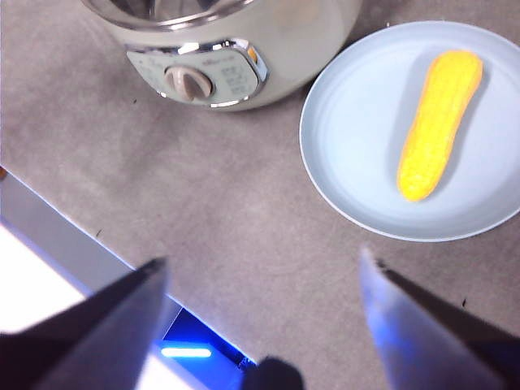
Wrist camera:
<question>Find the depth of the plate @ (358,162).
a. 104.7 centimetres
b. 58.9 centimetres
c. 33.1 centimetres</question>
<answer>c</answer>
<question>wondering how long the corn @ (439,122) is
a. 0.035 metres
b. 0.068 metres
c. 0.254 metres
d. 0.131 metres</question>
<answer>d</answer>
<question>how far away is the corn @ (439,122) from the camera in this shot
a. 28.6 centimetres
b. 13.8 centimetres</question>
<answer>a</answer>
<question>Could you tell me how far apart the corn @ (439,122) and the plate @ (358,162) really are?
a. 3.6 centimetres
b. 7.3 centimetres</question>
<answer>b</answer>
